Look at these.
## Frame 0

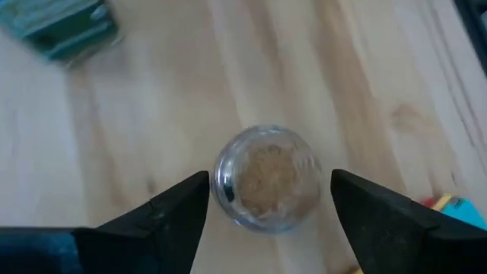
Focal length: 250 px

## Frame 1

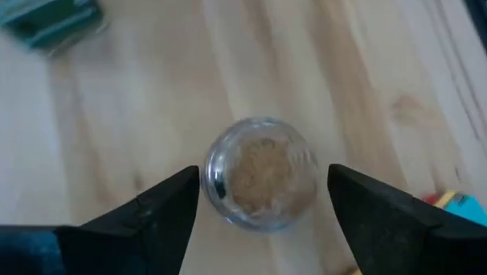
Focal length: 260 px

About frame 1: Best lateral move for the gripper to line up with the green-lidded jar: left.
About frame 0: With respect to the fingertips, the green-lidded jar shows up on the left side of the frame.
